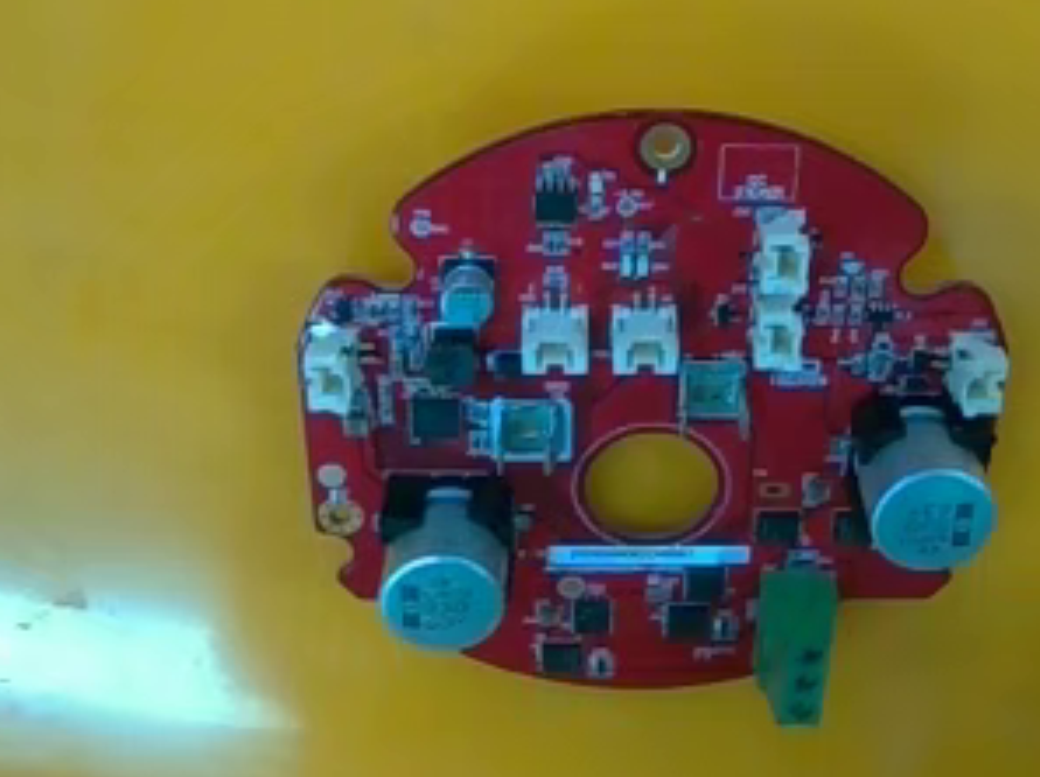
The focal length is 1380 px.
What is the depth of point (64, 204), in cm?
17.8
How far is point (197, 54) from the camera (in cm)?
17.3
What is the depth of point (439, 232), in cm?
17.3
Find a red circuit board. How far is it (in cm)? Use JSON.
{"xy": [579, 215], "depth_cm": 17.2}
